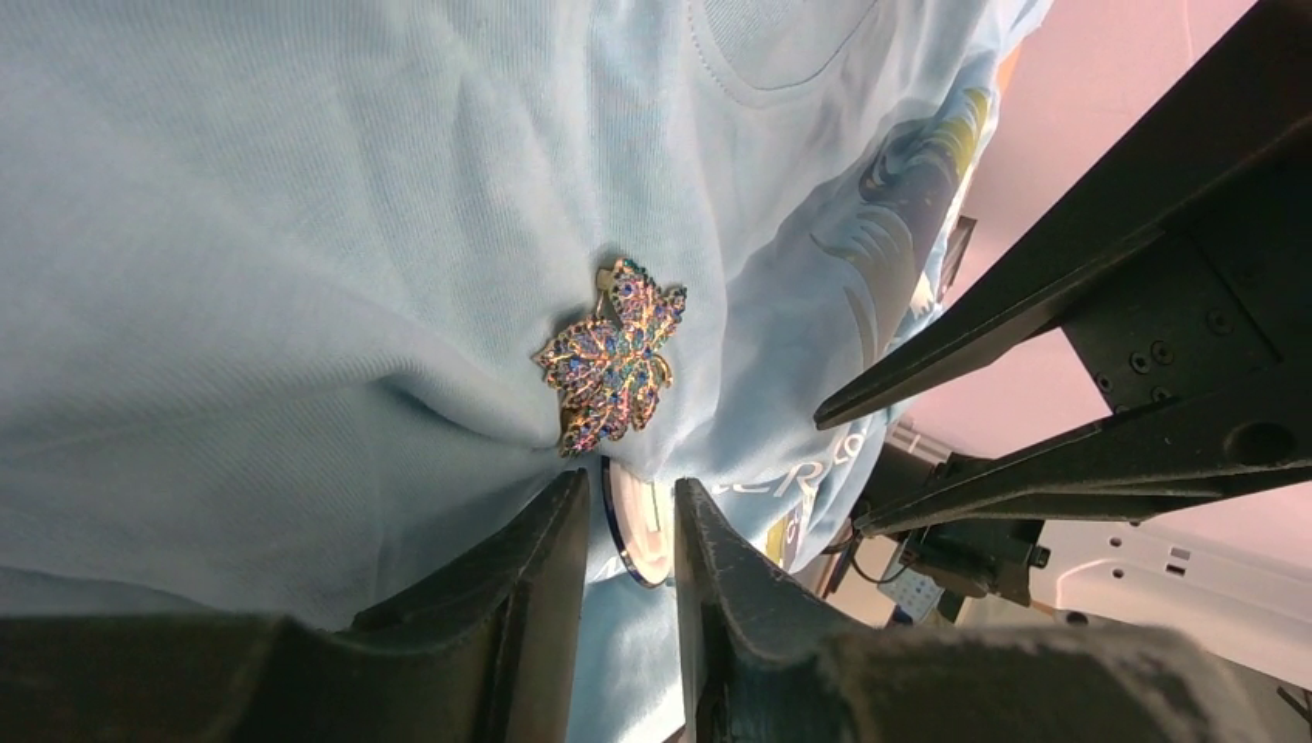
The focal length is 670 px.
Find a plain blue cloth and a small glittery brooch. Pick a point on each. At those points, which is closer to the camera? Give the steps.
Plain blue cloth: at (330, 186), depth ≈ 7.6 cm
Small glittery brooch: at (608, 370), depth ≈ 13.7 cm
Comparison: 7.6 < 13.7
Closer to the camera: plain blue cloth
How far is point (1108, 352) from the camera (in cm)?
17.6
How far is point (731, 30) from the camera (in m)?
0.13
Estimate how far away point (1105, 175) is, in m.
0.14
